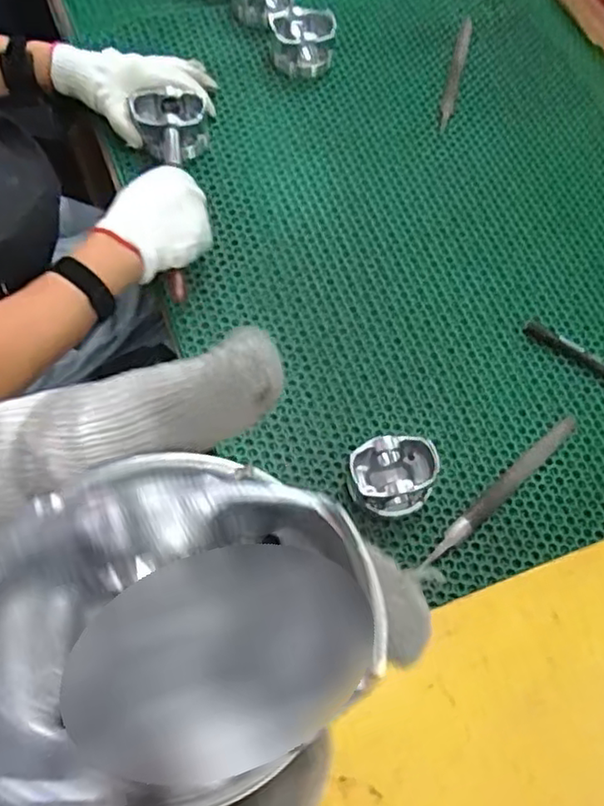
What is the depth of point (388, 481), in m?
0.597
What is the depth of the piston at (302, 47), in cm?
82.7
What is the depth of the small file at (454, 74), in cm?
87.3
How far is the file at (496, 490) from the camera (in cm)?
64.6
